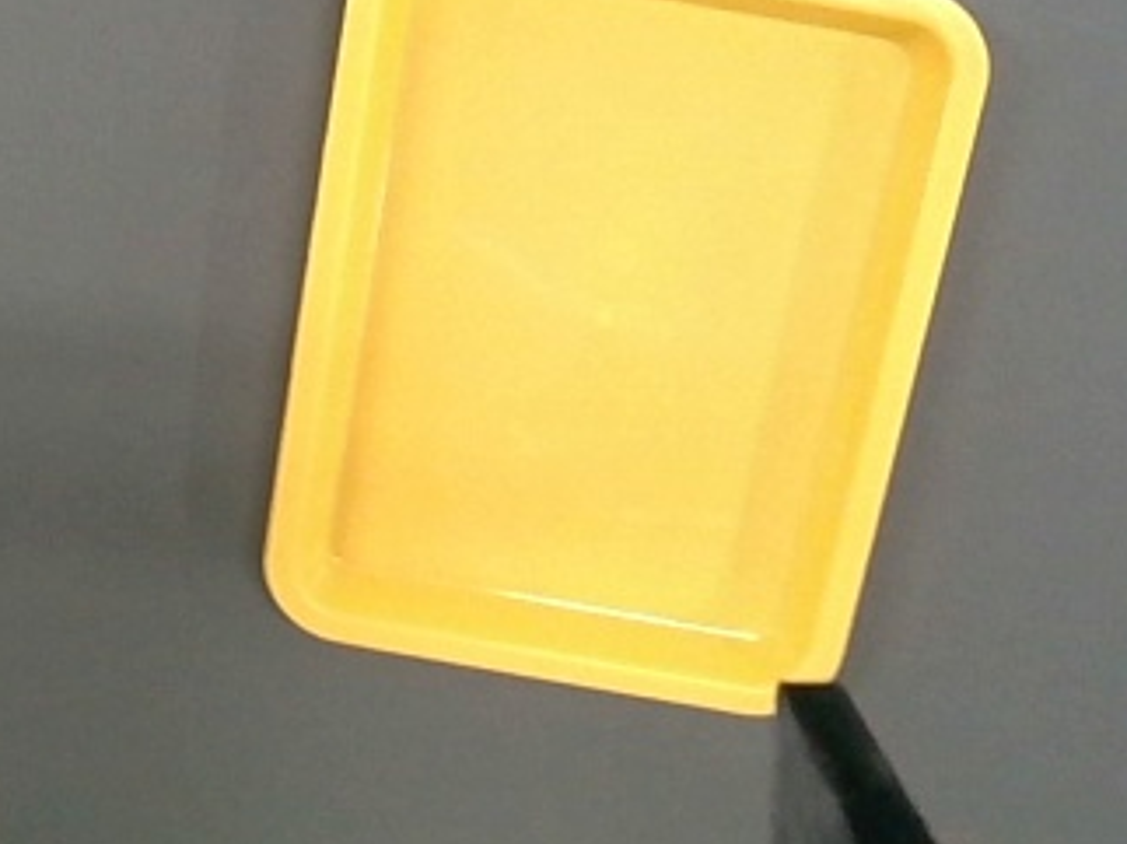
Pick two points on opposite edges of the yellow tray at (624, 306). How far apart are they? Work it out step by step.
True size ≈ 26.8 cm
Edges: (310, 258), (920, 367)
Apparent size = √((920 − 310)² + (367 − 258)²) = 620 px
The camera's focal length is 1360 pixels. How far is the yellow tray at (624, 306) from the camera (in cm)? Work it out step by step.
Depth = focal length × true size ÷ apparent size = 1360 × 26.8 ÷ 620 = 58.8 cm
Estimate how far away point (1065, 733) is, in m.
0.643
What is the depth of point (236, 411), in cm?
63.5
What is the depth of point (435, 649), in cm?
62.7
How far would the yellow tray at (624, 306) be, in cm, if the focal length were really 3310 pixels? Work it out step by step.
Depth = focal length × true size ÷ apparent size = 3310 × 26.8 ÷ 620 = 143.1 cm
